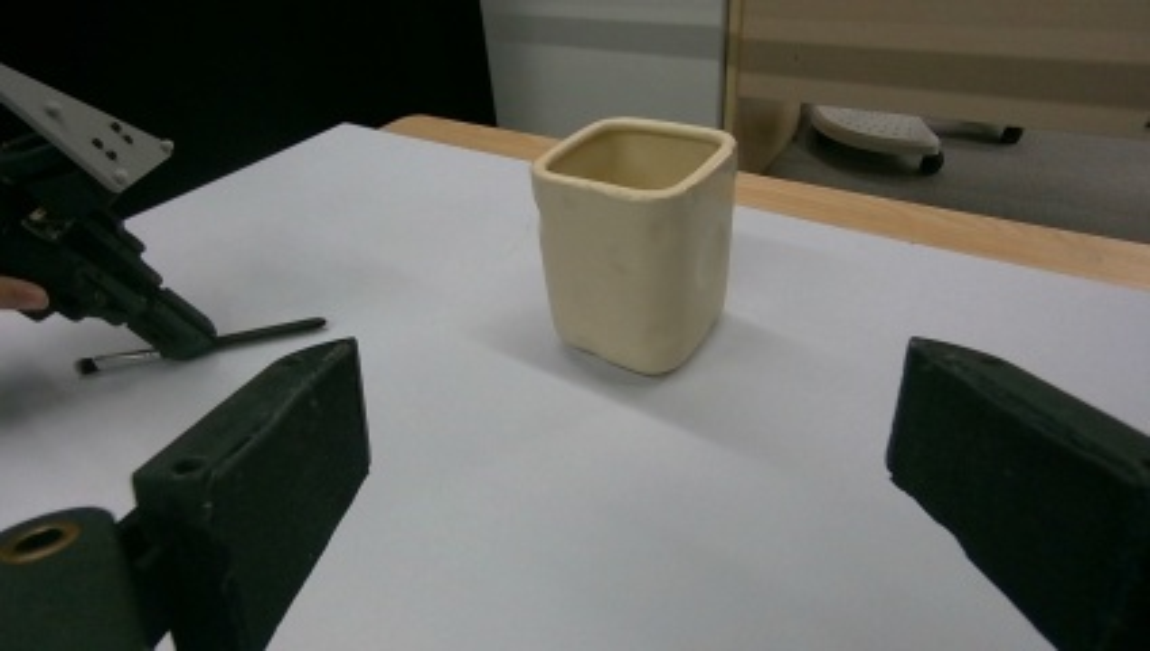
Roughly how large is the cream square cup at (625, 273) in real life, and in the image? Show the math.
True span ≈ 12.9 cm
Opposite edges: (618, 365), (638, 119)
Span in the image = √((638 - 618)² + (365 - 119)²) = 247 px
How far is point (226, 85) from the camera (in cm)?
112.6
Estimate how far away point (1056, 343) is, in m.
0.304
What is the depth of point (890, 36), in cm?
121.3
